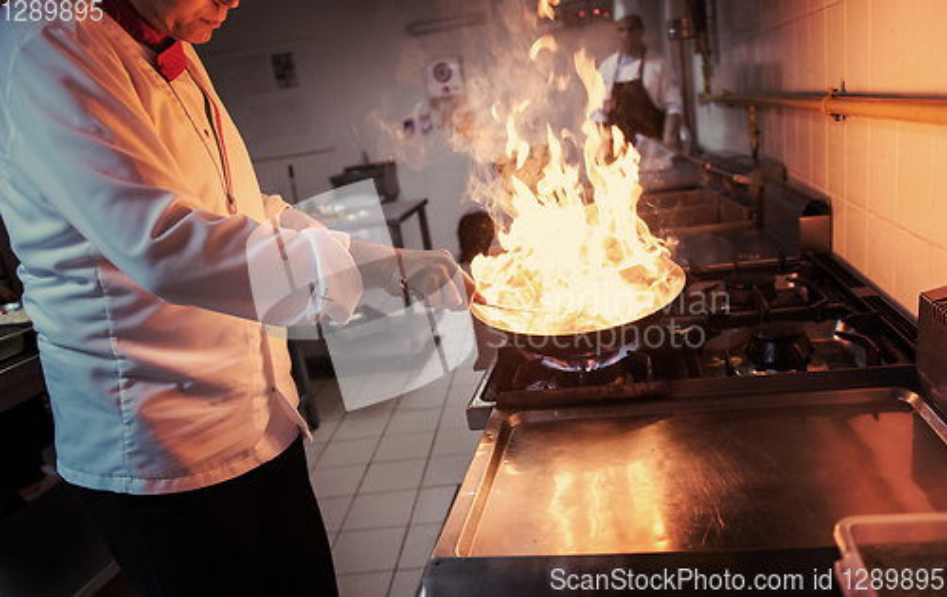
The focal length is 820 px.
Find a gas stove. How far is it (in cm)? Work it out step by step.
Location: (726, 342)
Edge pixels: (480, 387), (911, 323)
Apparent size = √((911 − 480)² + (387 − 323)²) = 436 px
True size ≈ 67.3 cm
Depth = focal length × true size ÷ apparent size = 820 × 67.3 ÷ 436 = 126.6 cm
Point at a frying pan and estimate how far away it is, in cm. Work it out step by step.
Location: (582, 338)
Edge pixels: (506, 342), (682, 290)
Apparent size = √((682 − 506)² + (342 − 290)²) = 184 px
True size ≈ 26.5 cm
Depth = focal length × true size ÷ apparent size = 820 × 26.5 ÷ 184 = 118.1 cm
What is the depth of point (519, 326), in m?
1.24
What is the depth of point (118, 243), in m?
0.99
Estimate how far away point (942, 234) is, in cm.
116.5
